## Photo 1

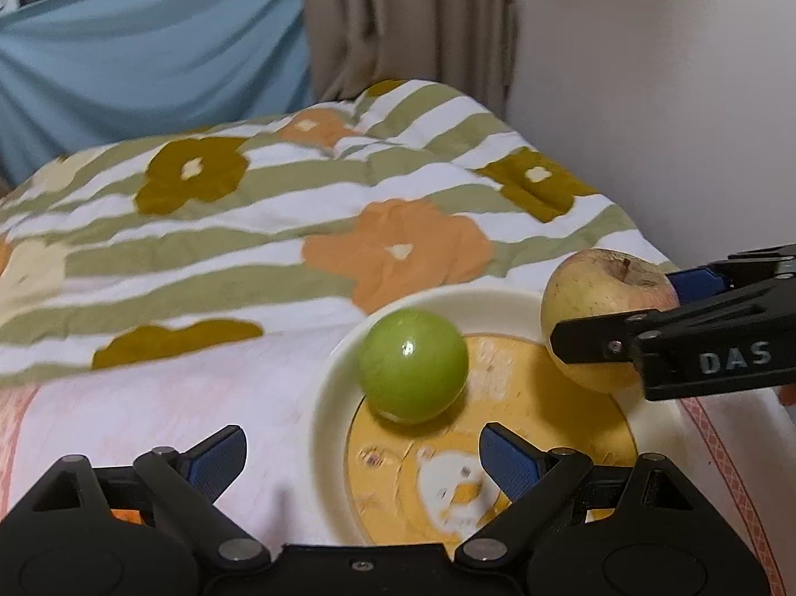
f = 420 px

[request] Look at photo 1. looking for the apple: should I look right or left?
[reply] right
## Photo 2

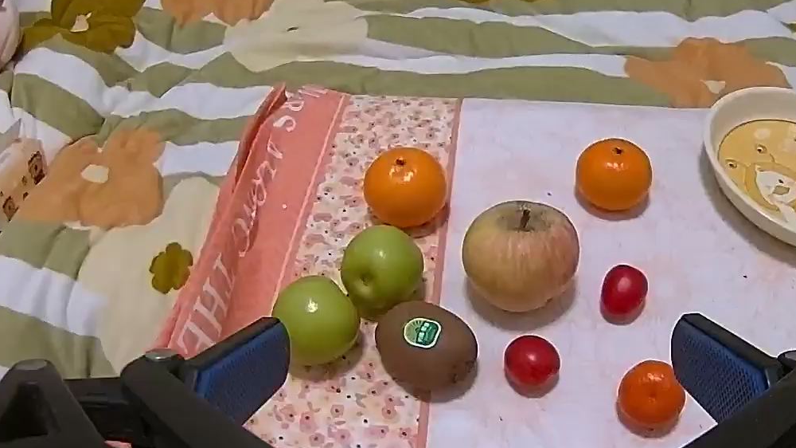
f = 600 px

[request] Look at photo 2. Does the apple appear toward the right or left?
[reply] right
